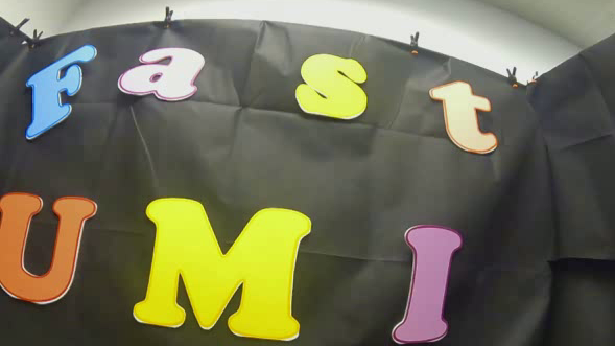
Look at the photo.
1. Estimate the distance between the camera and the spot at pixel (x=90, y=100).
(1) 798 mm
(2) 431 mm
(1) 798 mm
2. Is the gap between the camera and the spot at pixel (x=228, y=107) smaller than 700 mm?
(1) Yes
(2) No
(2) No
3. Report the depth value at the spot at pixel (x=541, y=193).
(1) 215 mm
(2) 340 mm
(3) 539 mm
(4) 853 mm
(4) 853 mm
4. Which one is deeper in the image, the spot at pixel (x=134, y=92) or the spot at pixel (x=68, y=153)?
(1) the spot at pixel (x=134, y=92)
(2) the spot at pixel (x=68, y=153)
(1) the spot at pixel (x=134, y=92)
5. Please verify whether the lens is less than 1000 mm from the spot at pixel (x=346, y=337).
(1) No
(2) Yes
(2) Yes
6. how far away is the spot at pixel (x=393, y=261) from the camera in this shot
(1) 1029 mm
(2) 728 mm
(2) 728 mm
